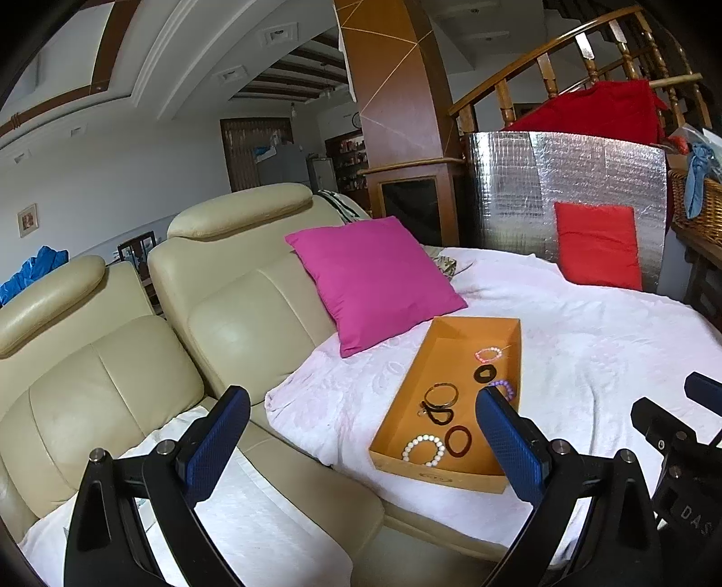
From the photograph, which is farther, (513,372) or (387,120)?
(387,120)

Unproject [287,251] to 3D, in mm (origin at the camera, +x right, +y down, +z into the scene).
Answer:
(-221, -178, 812)

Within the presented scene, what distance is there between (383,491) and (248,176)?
487.3 centimetres

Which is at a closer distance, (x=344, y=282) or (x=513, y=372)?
(x=513, y=372)

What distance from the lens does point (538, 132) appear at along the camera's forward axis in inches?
32.58

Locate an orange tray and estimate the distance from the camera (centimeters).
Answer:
(451, 479), 30.0 centimeters

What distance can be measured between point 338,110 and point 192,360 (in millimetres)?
5331

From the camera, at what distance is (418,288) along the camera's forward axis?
28.30 inches

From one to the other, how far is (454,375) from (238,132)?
5.03 metres

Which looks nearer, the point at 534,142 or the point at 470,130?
the point at 534,142

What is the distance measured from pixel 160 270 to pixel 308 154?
485.7 centimetres

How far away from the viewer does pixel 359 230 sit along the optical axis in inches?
30.14

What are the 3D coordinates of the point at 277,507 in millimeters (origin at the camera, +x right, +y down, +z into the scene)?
(-121, 291, 319)

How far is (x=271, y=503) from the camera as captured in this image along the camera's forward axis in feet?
1.07

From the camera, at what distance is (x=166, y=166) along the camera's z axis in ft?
9.59

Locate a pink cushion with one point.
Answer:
[375,280]

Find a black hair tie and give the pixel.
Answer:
[437,413]

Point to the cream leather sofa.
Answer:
[113, 361]

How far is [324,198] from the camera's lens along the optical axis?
1.09 m

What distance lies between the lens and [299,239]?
73.9cm

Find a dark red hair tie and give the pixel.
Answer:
(458, 441)

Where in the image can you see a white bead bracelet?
(423, 449)

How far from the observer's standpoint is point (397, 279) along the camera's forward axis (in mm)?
709
